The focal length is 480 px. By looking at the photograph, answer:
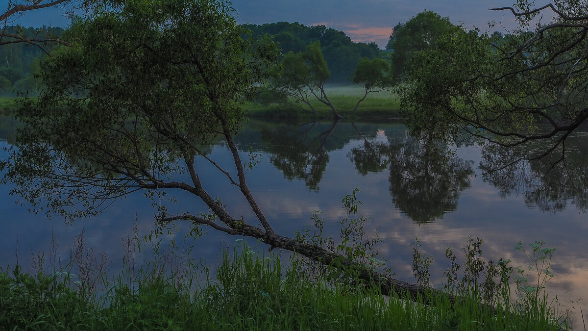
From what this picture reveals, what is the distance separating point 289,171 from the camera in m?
32.3

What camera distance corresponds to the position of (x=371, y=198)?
24203 millimetres

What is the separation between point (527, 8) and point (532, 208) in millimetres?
11877

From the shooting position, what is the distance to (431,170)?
104 feet

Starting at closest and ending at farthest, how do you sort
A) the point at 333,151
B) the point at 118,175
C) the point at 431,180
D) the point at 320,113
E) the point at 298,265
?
the point at 298,265, the point at 118,175, the point at 431,180, the point at 333,151, the point at 320,113

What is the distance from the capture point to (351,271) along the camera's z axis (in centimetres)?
816

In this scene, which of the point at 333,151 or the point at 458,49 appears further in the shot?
the point at 333,151

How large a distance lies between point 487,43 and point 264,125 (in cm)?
5095

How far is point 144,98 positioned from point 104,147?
1.97 metres

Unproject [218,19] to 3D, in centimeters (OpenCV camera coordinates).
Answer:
(-194, -377, 1252)

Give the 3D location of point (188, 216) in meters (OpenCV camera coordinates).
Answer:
(-3.08, 1.51, 14.18)

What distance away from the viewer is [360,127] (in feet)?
199

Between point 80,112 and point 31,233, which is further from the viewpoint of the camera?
point 31,233

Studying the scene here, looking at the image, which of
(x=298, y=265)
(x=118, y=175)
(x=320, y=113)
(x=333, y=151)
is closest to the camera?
(x=298, y=265)

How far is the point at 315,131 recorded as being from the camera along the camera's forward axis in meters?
57.5

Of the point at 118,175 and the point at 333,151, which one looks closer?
the point at 118,175

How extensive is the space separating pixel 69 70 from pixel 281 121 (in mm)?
57221

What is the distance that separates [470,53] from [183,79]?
322 inches

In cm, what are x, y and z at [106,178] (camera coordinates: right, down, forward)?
(-549, 37, 1414)

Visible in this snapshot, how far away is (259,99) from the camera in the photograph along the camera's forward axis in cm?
7312

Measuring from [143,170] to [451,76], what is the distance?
925 centimetres

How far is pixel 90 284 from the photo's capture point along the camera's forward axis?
10312 millimetres

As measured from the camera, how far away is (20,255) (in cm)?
1638
